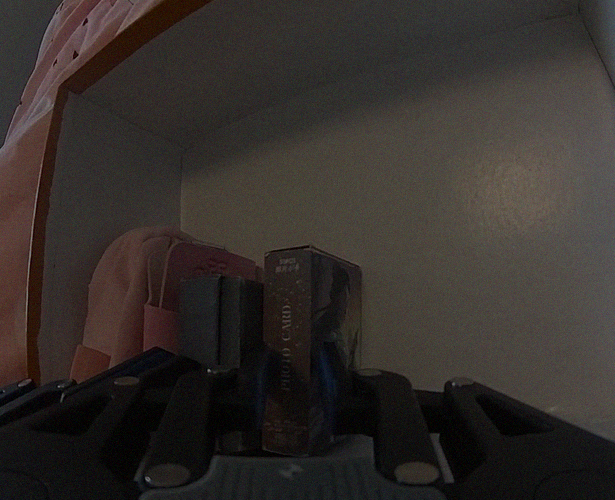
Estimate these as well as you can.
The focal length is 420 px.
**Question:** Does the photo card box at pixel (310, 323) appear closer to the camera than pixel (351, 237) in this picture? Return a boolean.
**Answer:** True

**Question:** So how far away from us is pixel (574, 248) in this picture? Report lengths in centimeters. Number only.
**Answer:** 16.9

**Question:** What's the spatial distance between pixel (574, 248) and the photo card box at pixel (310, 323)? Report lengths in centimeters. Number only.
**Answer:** 12.8

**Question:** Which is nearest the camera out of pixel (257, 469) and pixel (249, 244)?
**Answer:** pixel (257, 469)

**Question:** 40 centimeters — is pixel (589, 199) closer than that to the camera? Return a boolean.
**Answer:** True

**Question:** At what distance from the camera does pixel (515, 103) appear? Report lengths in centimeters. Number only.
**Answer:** 19.5

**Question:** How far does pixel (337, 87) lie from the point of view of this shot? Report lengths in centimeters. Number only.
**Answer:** 25.3

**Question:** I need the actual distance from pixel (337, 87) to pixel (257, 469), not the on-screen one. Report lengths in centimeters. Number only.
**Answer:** 23.9

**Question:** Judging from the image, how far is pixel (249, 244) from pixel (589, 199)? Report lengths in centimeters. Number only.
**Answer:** 19.5

